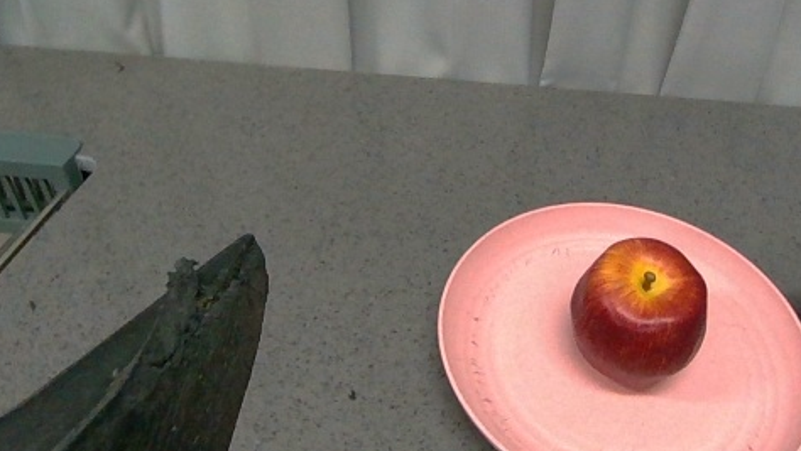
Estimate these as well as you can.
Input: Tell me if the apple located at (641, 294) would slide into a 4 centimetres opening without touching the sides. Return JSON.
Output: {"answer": false}
